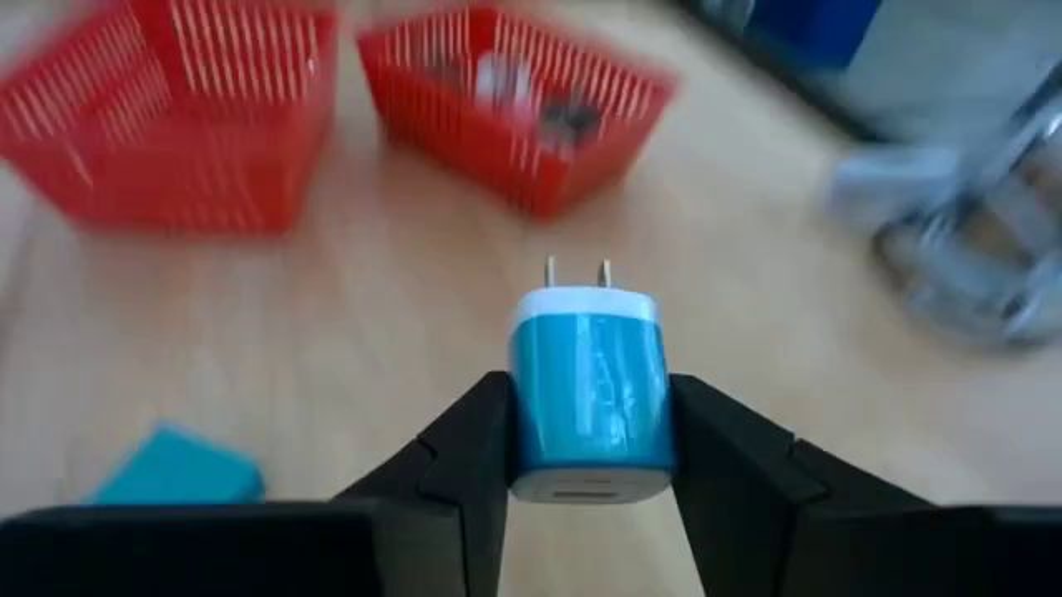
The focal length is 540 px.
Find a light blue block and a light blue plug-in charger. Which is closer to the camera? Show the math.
Light blue block: pixel (183, 470), depth: about 15.3 cm
Light blue plug-in charger: pixel (594, 456), depth: about 8.3 cm
Compare the depths: 8.3 < 15.3
Answer: light blue plug-in charger
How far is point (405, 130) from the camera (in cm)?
30.0
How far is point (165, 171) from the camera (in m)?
0.207
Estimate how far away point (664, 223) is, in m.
0.295
